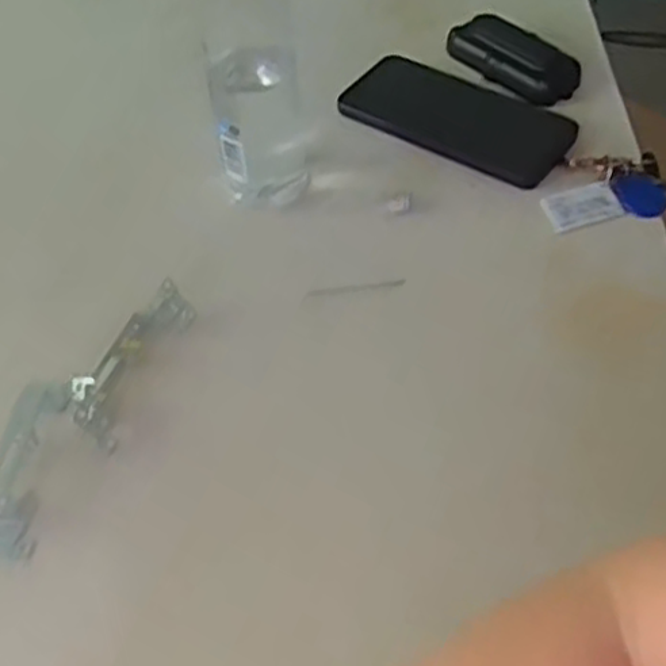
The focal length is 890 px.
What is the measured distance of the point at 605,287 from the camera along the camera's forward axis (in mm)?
531

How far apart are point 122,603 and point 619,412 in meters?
0.28

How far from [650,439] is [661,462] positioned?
0.01 m

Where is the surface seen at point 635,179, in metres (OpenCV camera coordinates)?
(0.204, -0.104, 0.591)

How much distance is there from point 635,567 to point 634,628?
0.03 meters

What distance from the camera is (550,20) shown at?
682 millimetres

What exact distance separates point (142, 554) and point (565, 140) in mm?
410

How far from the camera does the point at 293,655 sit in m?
0.43

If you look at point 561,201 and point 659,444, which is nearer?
point 659,444

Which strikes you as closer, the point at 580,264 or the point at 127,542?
the point at 127,542

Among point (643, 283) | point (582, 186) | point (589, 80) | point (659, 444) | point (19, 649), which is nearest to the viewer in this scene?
point (19, 649)

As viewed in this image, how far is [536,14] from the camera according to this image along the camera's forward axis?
68.5cm

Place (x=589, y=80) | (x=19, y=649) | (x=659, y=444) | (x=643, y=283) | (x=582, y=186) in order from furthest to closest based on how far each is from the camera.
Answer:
(x=589, y=80) → (x=582, y=186) → (x=643, y=283) → (x=659, y=444) → (x=19, y=649)

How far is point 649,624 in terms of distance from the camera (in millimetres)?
324

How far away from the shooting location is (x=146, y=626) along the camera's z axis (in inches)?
17.16

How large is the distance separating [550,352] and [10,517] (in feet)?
1.00

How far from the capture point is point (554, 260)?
1.792 ft

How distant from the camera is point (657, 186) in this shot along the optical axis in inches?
23.26

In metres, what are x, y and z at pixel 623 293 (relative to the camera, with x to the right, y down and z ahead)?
(0.174, -0.024, 0.527)

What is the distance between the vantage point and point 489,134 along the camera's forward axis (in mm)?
654

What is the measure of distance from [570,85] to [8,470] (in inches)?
18.74

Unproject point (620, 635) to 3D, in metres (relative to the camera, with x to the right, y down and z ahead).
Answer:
(0.105, 0.111, 0.324)

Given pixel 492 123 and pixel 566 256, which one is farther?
pixel 492 123
